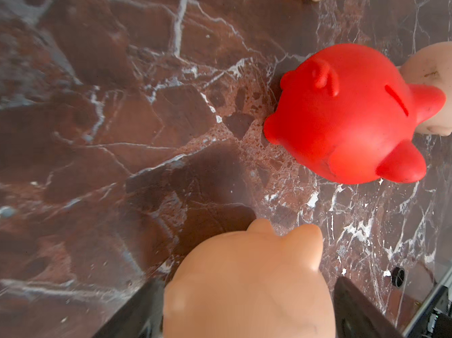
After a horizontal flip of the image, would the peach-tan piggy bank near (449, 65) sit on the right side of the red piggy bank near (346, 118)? no
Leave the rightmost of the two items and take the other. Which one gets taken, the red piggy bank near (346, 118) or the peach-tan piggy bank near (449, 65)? the red piggy bank
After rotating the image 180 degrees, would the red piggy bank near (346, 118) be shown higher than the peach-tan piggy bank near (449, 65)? yes
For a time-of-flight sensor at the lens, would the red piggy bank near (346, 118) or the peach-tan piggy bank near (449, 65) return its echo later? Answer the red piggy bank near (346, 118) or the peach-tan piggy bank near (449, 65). the peach-tan piggy bank
